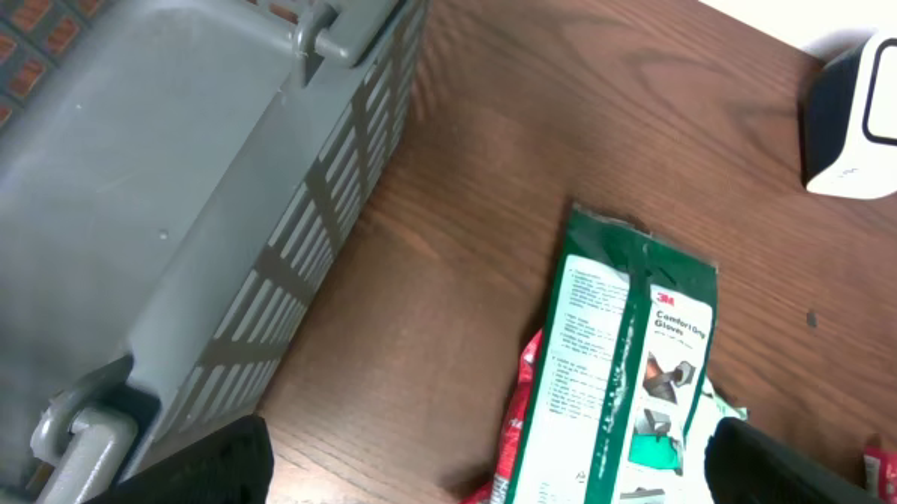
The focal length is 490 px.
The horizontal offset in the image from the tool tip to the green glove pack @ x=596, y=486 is seventy-six millimetres right.
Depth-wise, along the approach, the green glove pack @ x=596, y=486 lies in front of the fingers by one hundred sixty-one millimetres.
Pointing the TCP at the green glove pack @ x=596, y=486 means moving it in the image down.
